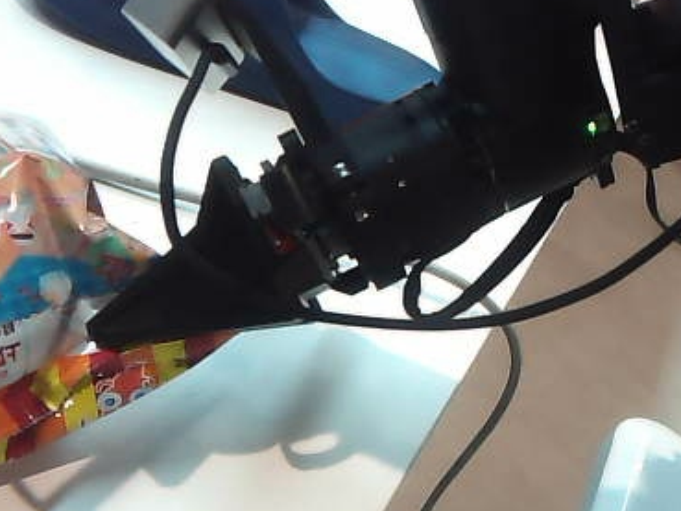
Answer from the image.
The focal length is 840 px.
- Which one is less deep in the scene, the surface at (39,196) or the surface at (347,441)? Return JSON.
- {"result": "surface at (39,196)"}
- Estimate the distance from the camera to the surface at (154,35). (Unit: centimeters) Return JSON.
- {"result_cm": 30.5}
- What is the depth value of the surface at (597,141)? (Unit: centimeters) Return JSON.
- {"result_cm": 28.4}
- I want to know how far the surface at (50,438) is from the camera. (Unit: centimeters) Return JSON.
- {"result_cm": 29.9}
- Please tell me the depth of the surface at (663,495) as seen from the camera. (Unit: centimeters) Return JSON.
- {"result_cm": 43.8}
